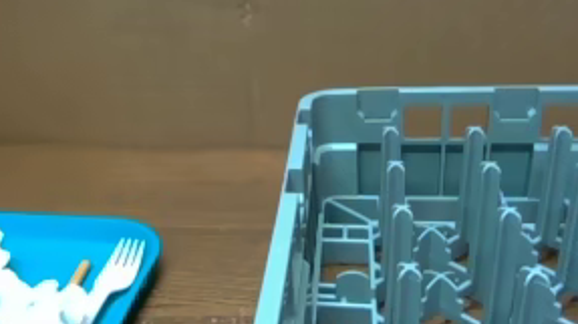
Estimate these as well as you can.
> Is the separation between the spot at (468, 151) and the camera under 200 millimetres? Reply YES or NO.
NO
> I want to know how far the spot at (139, 125) is from the camera. Use millimeters. A rough figure will do.
Roughly 653 millimetres from the viewpoint.
> Out of the spot at (452, 210) and the spot at (43, 302), which is closer in?
The spot at (43, 302) sits closer.
> Quick check: how far is the spot at (452, 210) from the spot at (139, 125)? Use millimeters. A rough figure will do.
It comes to 331 millimetres.
> How far is it from the spot at (113, 93) over to the spot at (468, 151)? Use millimeters. A rough figure will do.
Around 360 millimetres.
> distance from the spot at (43, 302) to the spot at (99, 288)? Use millimeters. A rough figure will do.
My estimate is 53 millimetres.
